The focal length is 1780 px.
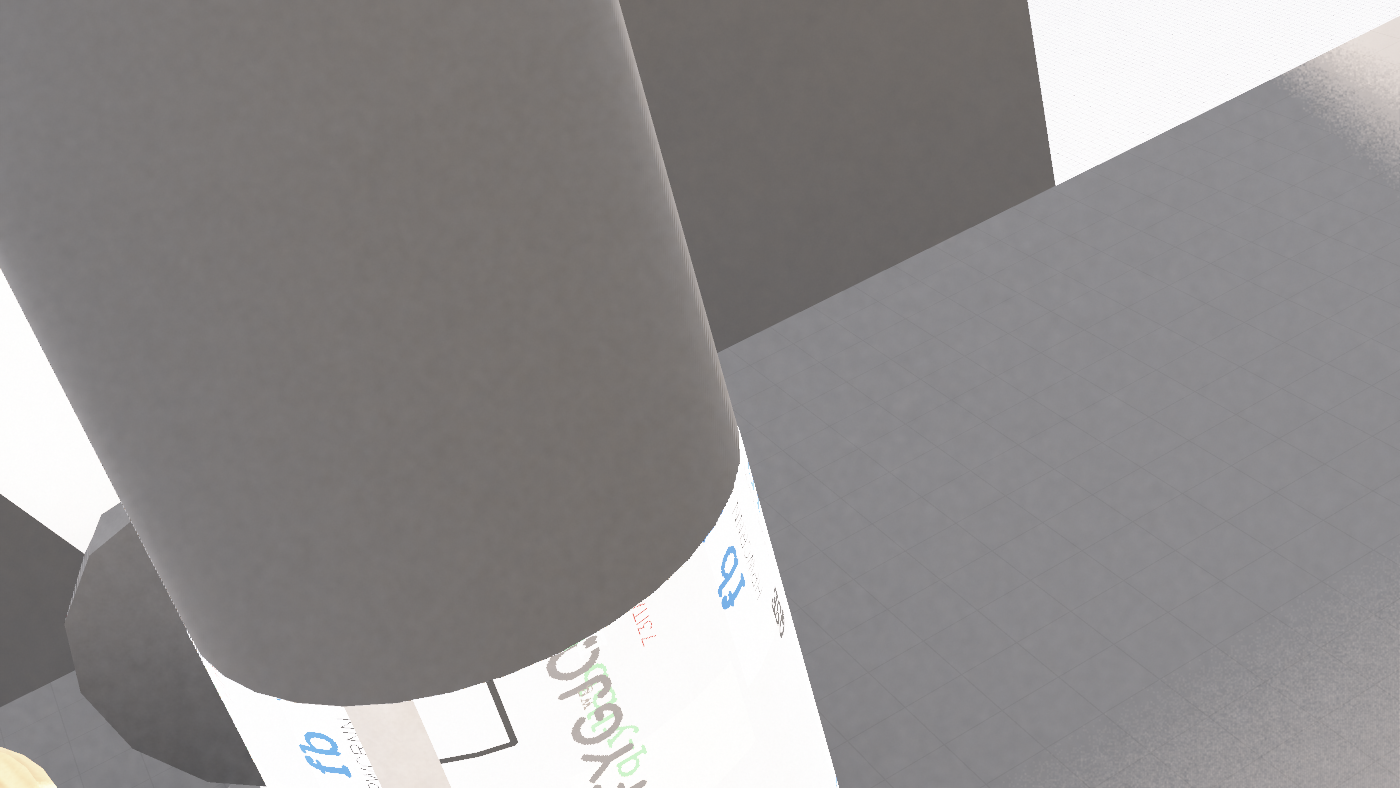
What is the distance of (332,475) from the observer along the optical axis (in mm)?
216

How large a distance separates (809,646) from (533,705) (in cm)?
23.1

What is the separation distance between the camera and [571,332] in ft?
0.725

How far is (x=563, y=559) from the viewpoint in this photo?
9.11 inches

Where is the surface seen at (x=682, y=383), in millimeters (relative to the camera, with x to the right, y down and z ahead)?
(-2, -1, 242)

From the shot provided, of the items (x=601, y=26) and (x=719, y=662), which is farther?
(x=719, y=662)

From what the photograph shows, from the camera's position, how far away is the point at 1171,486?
482 millimetres

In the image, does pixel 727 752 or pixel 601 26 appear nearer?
pixel 601 26

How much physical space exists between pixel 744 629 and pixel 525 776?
3.9 cm

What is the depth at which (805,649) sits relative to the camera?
463 millimetres

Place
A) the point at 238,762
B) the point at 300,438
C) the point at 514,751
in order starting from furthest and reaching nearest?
1. the point at 238,762
2. the point at 514,751
3. the point at 300,438

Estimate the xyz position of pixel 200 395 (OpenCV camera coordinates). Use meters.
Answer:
(-0.059, 0.000, 0.212)

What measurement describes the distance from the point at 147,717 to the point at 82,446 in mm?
55

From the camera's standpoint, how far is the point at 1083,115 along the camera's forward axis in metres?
2.623

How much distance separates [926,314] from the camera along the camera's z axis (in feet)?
1.924

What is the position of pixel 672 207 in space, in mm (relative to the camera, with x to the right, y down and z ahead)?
(-4, -26, 246)

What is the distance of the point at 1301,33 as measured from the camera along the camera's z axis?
2.676 meters

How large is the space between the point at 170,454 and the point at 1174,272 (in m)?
0.416

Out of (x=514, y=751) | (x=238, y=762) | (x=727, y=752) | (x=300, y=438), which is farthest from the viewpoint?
(x=238, y=762)

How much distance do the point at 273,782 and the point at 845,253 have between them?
0.802 metres

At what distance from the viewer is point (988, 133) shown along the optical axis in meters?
1.054

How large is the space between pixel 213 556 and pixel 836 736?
234mm

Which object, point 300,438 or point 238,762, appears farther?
point 238,762
